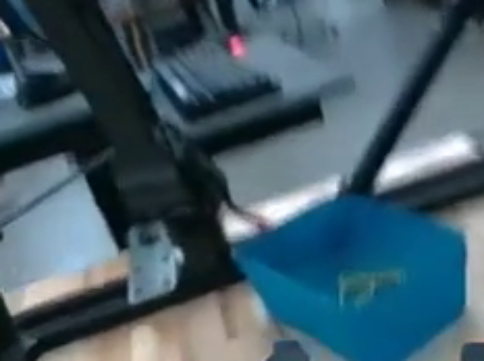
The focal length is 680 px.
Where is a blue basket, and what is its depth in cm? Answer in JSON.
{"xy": [354, 270], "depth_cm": 64.8}
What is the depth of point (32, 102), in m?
1.037
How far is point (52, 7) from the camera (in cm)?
49.7
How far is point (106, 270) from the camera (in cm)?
76.7
